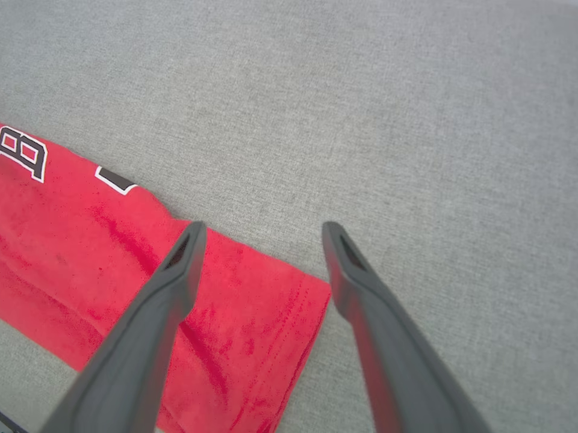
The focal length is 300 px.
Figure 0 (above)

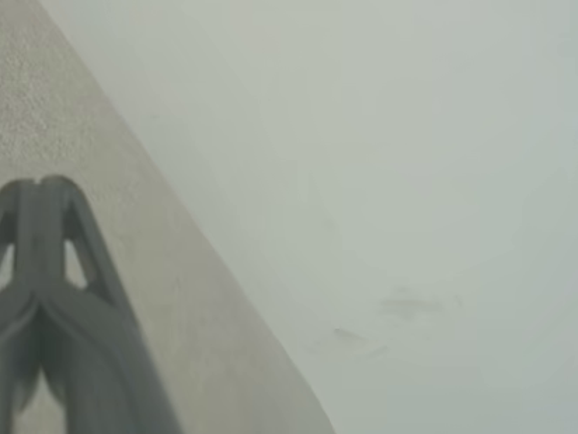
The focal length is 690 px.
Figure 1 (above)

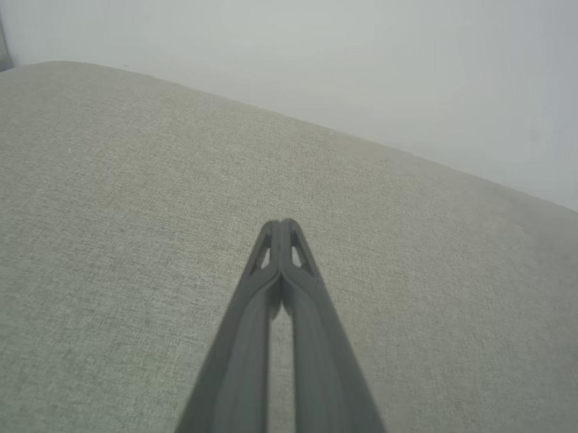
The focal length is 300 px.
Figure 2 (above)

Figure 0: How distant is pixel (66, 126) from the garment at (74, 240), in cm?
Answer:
11.2
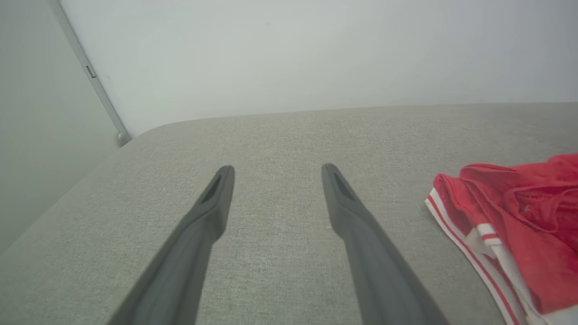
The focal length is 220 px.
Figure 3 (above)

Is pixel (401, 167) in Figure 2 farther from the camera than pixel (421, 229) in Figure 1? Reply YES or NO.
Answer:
NO
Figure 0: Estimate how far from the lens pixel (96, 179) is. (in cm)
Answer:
19.9
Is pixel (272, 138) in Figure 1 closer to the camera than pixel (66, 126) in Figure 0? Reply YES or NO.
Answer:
NO
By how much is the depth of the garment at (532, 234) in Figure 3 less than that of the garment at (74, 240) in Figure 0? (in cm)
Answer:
4.0
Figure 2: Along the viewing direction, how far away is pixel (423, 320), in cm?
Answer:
22.7
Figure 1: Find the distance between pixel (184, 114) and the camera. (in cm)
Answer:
73.2
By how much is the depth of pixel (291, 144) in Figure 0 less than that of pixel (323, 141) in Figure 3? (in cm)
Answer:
13.1
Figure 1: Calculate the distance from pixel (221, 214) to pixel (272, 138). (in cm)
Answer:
12.3
